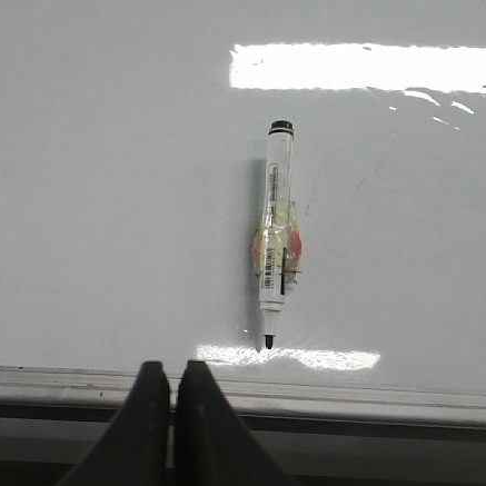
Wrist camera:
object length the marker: 0.136 metres.
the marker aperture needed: 0.016 metres.
